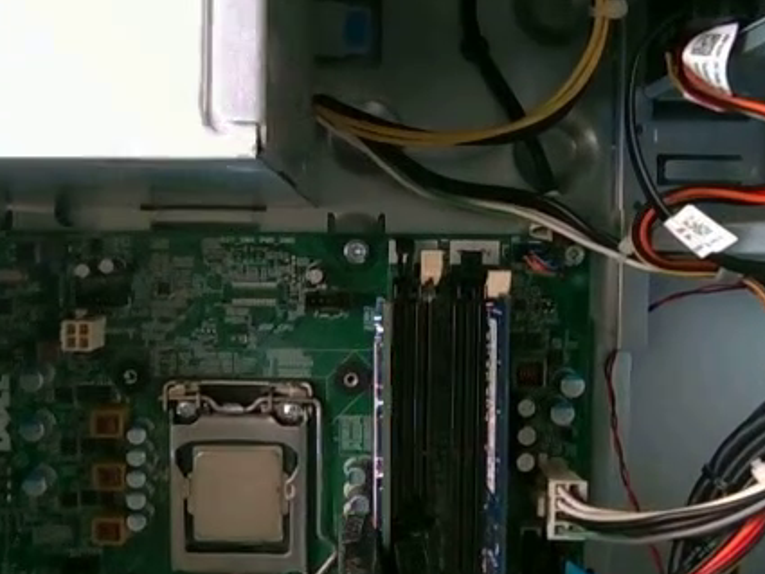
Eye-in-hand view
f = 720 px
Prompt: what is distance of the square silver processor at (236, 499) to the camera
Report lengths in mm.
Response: 237 mm.

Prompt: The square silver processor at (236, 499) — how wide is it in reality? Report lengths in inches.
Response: 1.3 in.

